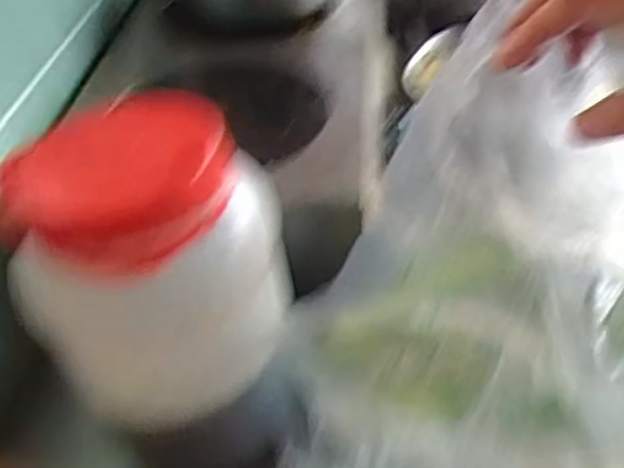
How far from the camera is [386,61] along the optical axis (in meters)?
0.872

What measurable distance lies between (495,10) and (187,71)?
0.517m

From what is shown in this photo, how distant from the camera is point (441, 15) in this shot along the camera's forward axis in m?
1.019

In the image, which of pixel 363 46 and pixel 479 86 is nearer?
pixel 479 86

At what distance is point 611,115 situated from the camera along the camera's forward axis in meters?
0.318

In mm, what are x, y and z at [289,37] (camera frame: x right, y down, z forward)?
(-27, -234, 801)

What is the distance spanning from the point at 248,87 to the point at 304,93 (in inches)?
2.56

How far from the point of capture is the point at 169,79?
0.820 metres

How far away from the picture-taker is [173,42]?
831mm

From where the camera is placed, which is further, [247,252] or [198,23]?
[198,23]

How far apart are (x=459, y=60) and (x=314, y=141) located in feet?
0.842

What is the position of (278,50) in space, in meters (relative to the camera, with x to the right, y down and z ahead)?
(-0.040, -0.217, 0.799)

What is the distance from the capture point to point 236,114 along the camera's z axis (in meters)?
0.783

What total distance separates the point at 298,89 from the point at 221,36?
0.119m

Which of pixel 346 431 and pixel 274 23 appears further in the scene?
pixel 274 23

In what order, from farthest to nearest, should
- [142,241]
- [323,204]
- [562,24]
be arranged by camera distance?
[323,204] → [142,241] → [562,24]

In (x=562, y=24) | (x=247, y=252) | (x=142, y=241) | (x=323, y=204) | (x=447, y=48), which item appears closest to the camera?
(x=562, y=24)

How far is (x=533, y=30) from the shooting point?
0.320 metres

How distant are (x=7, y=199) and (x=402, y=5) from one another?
27.96 inches

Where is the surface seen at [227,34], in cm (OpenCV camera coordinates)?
(-10.1, -24.2, 81.7)

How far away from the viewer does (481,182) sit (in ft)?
1.005

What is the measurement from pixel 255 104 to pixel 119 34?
0.195 meters

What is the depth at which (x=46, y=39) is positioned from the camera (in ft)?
2.753
